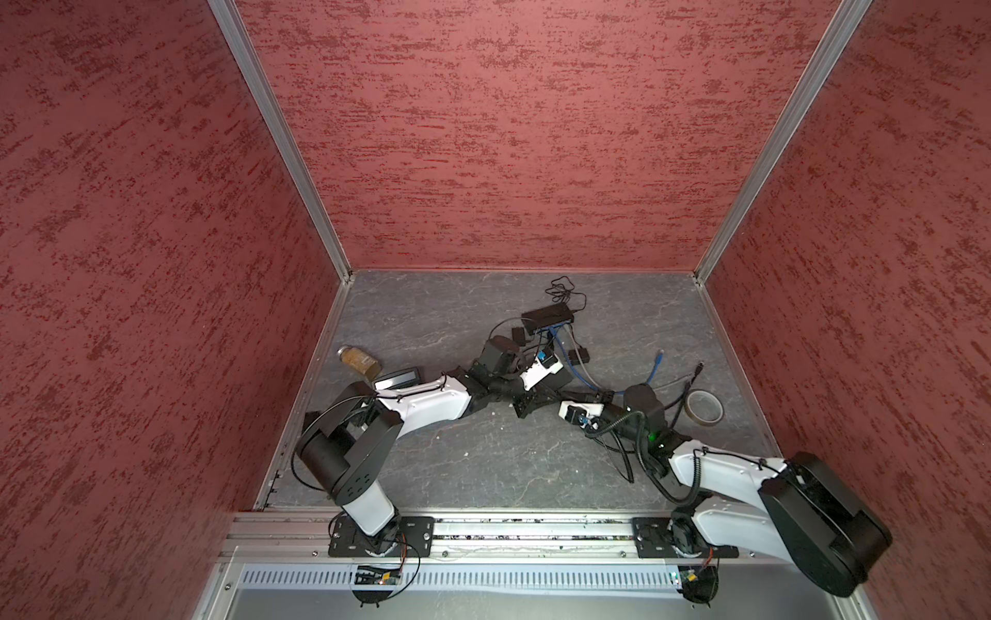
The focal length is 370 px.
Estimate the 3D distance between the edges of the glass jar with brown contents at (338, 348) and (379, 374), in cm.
12.9
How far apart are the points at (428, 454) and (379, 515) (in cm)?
24.6
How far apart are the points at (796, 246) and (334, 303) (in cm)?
129.5
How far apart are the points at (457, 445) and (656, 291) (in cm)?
77.8
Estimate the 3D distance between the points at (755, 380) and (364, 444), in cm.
102.7
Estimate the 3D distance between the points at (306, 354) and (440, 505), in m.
0.57
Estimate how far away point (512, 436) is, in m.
0.89
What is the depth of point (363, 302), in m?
1.16
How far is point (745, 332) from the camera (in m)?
1.07
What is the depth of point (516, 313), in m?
1.14
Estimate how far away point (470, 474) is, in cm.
83.5
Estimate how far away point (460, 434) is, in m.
0.89
